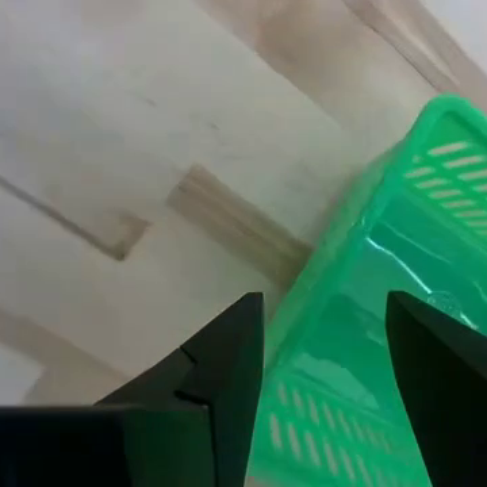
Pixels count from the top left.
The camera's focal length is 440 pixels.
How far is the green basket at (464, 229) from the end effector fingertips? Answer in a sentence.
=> I estimate 9.9 cm.
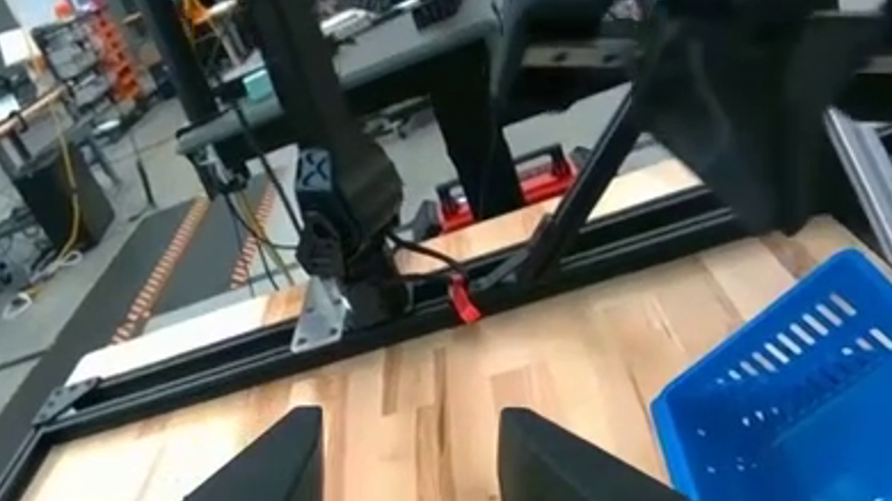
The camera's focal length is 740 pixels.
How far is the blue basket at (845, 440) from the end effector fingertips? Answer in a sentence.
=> I estimate 34.7 cm.
